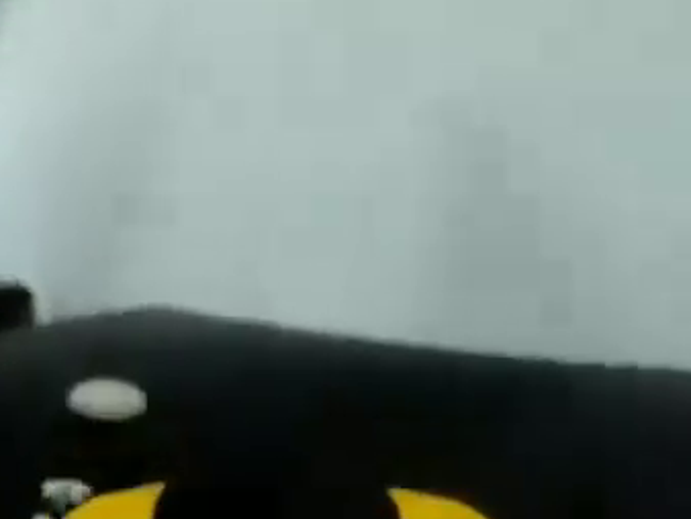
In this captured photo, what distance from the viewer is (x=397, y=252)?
1.880ft

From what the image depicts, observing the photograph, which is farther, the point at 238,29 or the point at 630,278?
the point at 238,29

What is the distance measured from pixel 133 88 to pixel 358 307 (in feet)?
2.180

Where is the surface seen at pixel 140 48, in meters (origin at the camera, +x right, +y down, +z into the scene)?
(-0.424, -0.473, 0.784)

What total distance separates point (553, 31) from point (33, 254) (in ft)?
4.491

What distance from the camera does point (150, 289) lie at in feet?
2.678

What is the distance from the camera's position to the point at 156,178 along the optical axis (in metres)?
0.780

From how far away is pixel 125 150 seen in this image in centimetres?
82.0

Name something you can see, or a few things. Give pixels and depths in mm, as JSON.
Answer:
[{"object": "case", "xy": [107, 399], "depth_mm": 269}]

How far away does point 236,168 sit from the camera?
69.0cm

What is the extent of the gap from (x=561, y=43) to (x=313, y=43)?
1.184ft

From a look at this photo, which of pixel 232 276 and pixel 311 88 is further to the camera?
pixel 232 276

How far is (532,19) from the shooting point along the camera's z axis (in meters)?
0.456

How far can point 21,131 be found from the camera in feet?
3.474

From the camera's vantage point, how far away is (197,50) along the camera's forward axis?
0.714 metres

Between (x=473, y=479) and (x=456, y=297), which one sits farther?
(x=456, y=297)

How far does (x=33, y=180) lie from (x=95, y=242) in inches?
16.07

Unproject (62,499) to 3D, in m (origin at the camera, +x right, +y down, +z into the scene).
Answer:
(-0.139, 0.121, 0.158)
